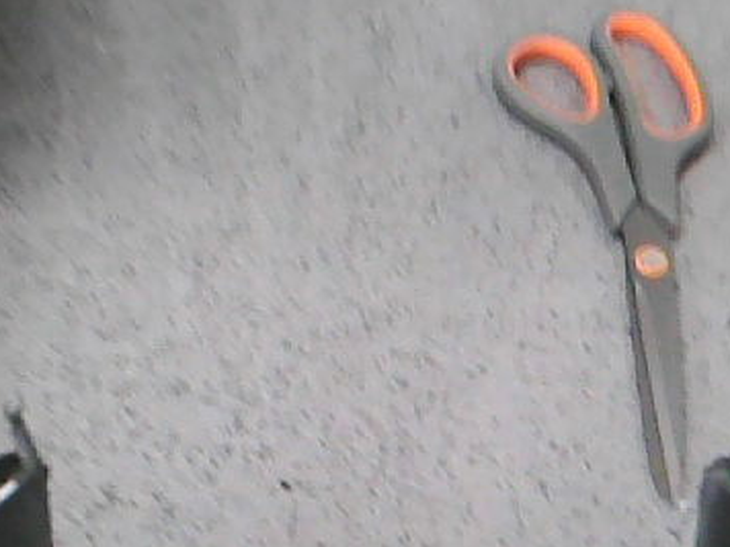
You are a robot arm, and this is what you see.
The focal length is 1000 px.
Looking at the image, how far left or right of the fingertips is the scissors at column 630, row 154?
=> 89 mm to the right.
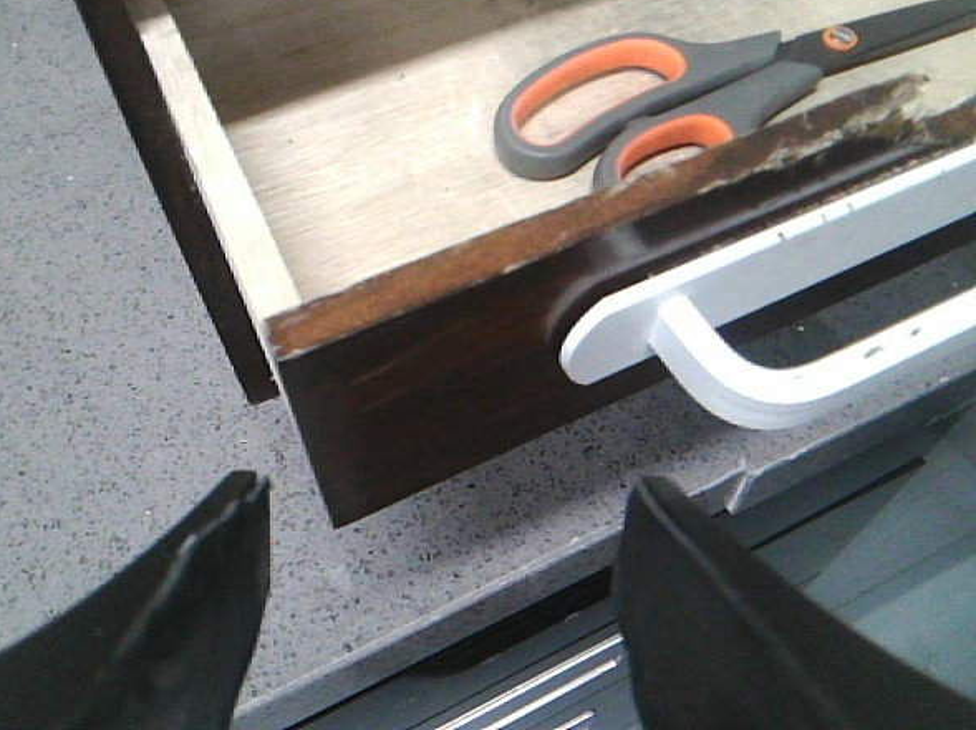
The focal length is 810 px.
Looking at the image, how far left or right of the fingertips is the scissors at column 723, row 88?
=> 96 mm to the right.
